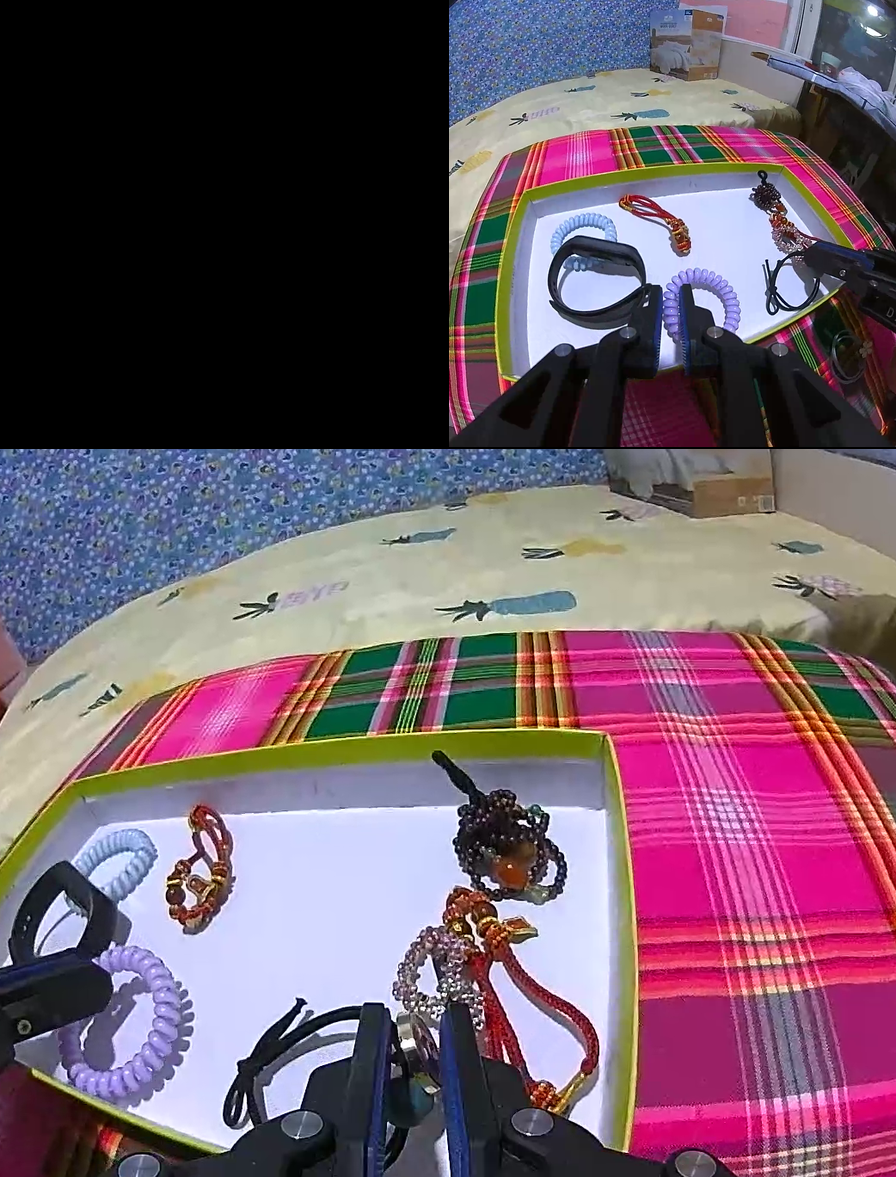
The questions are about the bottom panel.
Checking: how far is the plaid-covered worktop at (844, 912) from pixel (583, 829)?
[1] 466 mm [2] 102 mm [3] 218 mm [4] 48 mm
[2]
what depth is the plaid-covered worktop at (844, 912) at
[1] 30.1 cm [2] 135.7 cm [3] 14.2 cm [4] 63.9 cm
[3]
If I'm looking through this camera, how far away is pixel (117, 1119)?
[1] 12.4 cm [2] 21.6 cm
[1]
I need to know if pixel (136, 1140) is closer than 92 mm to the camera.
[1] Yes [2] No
[2]
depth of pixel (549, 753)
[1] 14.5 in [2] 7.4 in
[2]
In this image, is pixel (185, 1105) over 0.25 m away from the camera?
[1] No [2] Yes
[1]
